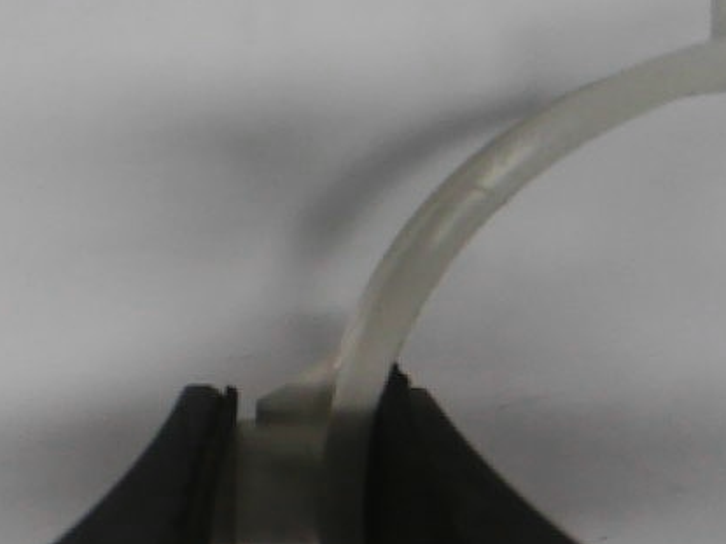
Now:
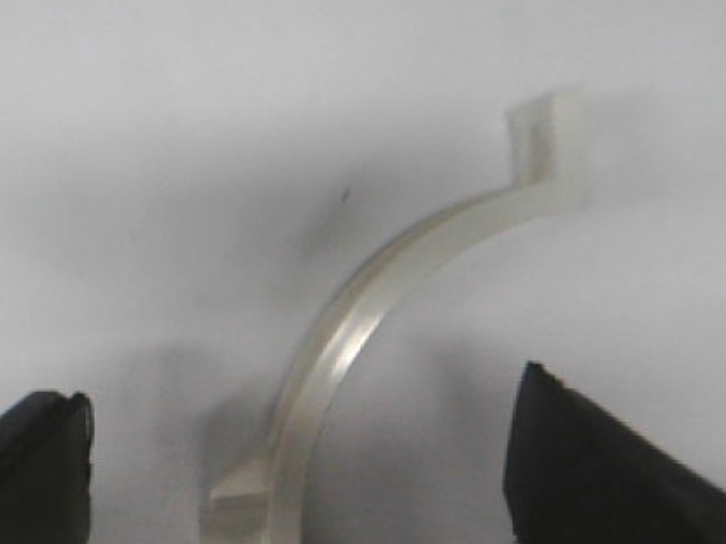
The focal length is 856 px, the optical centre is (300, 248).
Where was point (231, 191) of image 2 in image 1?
[517, 110]
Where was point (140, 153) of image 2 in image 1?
[442, 78]
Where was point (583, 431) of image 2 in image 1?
on the gripper
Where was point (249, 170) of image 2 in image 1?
[532, 91]
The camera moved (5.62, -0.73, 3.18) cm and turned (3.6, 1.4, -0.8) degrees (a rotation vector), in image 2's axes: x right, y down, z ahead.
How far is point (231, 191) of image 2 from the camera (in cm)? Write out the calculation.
Same point in image 1: (517, 110)
Lens distortion: small
Corrected for the turn = (517, 110) rotated by (-3.6, -1.4, 0.8) degrees = (495, 168)
Disparity in x = 495 - 231 = 264 px
Pixels from centre = 495 - 300 = 195 px
Depth = (focal length * move right - pixels from centre * move ahead) / disparity = (856 * 5.62 - 195 * 3.18) / 264 = (4810.72 - 620.1) / 264 = 4190.62 / 264 = 15.9 cm
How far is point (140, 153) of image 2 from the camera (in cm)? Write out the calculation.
Same point in image 1: (442, 78)
Lens distortion: small
Corrected for the turn = (442, 78) rotated by (-3.6, -1.4, 0.8) degrees = (421, 136)
Disparity in x = 421 - 140 = 281 px
Pixels from centre = 421 - 300 = 121 px
Depth = (focal length * move right - pixels from centre * move ahead) / disparity = (856 * 5.62 - 121 * 3.18) / 281 = (4810.72 - 384.78) / 281 = 4425.94 / 281 = 15.8 cm
